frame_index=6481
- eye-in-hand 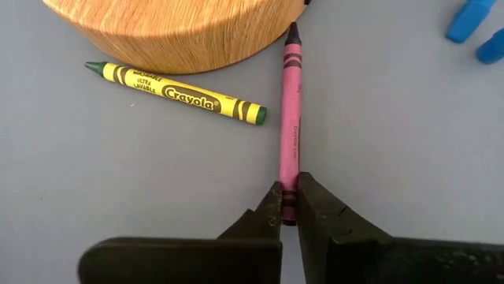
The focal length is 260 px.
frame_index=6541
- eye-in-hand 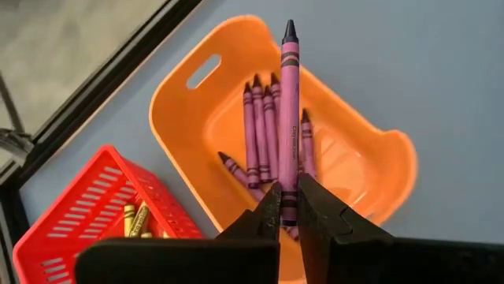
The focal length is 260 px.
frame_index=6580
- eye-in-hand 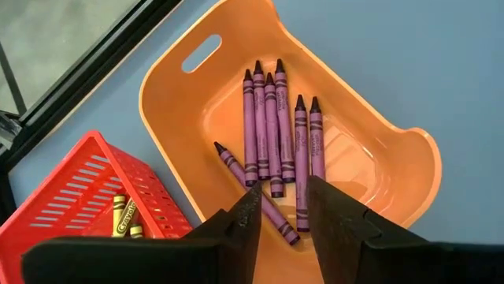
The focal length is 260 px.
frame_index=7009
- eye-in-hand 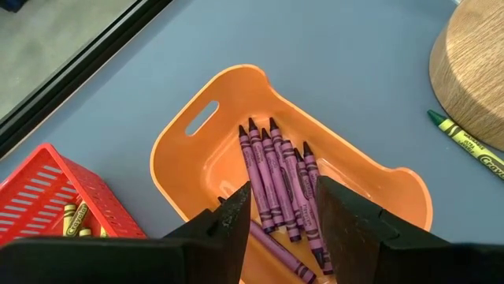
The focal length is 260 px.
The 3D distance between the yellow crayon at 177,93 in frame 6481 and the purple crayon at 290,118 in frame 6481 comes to 5.2 centimetres.
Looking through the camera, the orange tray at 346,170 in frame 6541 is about 18.2 centimetres away.
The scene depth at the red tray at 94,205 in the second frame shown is 21.2 centimetres.
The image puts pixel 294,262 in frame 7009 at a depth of 17.3 centimetres.
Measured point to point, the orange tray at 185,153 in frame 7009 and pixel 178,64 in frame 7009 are 11.9 centimetres apart.
